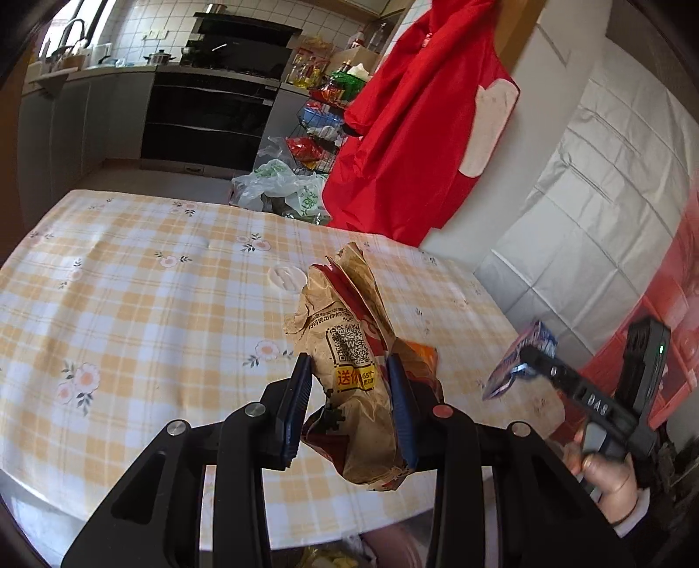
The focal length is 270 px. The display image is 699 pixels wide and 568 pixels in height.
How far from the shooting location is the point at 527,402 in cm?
45.0

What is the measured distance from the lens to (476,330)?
1.874 ft

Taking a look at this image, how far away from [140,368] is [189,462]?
0.826 feet

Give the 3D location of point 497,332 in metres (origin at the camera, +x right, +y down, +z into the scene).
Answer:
(0.385, 0.109, 0.609)

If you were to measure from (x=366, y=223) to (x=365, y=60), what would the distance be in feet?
3.889

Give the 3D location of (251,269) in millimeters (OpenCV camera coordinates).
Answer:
(-159, -34, 424)

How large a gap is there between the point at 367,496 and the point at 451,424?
9.47 inches

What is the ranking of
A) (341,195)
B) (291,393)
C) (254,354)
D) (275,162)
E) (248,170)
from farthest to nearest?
(248,170)
(275,162)
(341,195)
(254,354)
(291,393)

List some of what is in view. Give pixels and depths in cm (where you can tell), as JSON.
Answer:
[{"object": "orange wrapper", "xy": [422, 356]}, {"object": "red garment", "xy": [415, 131], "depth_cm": 50.6}, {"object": "desk", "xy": [143, 306], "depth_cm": 28.2}, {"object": "crumpled brown paper bag", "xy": [350, 350], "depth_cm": 12.7}]

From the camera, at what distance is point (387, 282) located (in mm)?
566

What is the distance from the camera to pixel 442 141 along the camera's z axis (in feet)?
1.716

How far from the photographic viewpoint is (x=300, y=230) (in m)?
0.583

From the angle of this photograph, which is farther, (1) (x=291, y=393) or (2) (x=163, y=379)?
(2) (x=163, y=379)

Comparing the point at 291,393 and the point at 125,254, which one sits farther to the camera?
the point at 125,254

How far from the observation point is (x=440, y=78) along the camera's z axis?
43.1cm

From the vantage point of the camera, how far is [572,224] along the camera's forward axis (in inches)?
24.66

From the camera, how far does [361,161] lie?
22.27 inches

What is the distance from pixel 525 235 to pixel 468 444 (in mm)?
925
